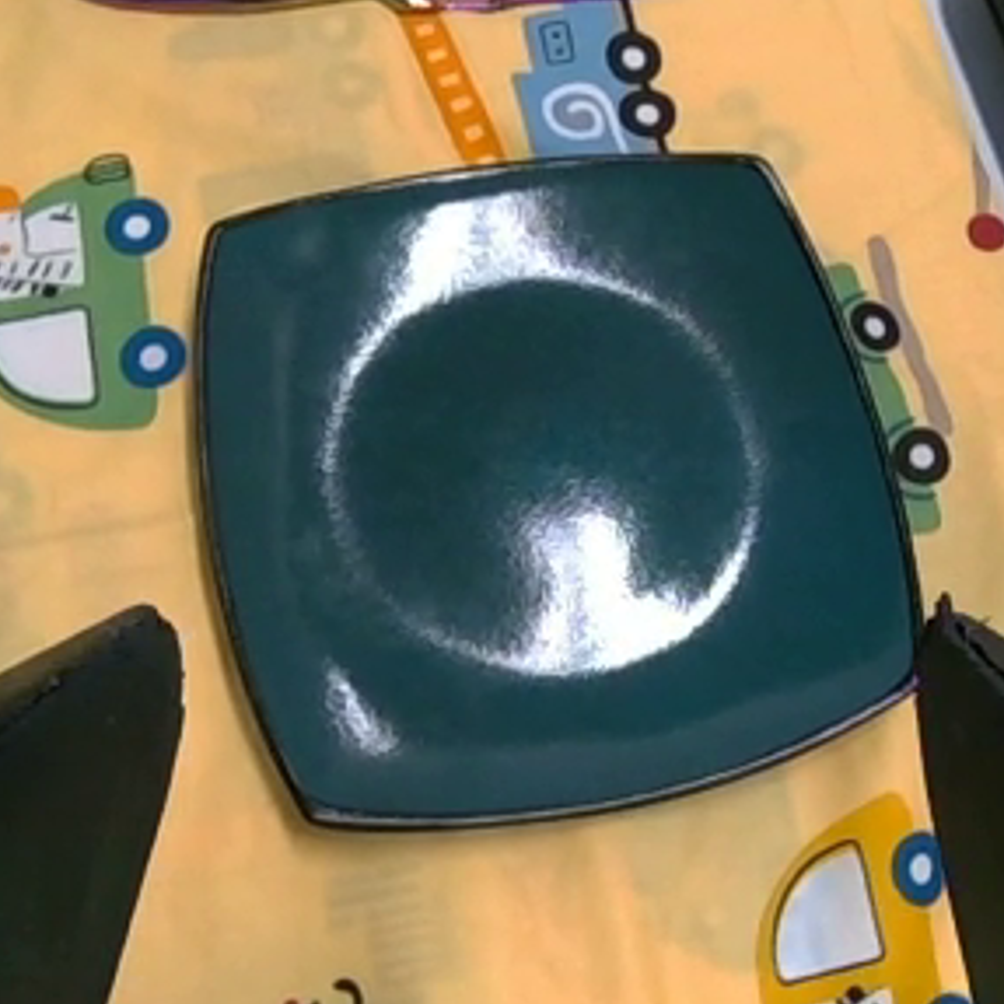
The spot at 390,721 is 20 millimetres above the table.
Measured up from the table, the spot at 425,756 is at 20 millimetres.
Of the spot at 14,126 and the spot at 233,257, the spot at 14,126 is lower.
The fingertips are 225 millimetres off the table.
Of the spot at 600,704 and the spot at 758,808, the spot at 758,808 is lower.
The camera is 371 millimetres above the table.
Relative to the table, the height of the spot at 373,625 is 20 millimetres.
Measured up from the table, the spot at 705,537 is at 21 millimetres.
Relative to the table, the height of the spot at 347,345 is 24 millimetres.
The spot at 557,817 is 17 millimetres above the table.
